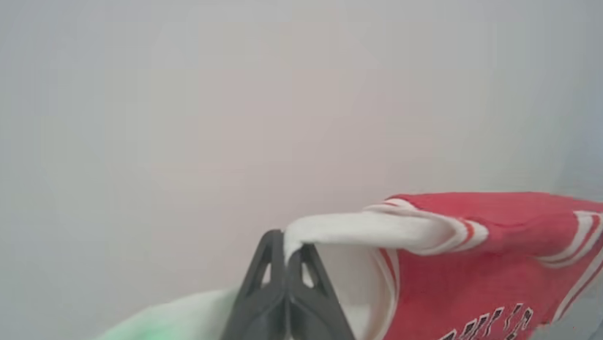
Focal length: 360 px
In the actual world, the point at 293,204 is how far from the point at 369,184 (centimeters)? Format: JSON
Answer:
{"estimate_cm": 7.9}
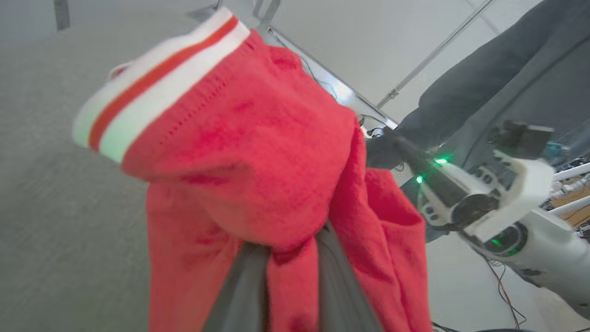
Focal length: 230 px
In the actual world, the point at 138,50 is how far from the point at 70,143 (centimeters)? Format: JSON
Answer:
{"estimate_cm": 17.5}
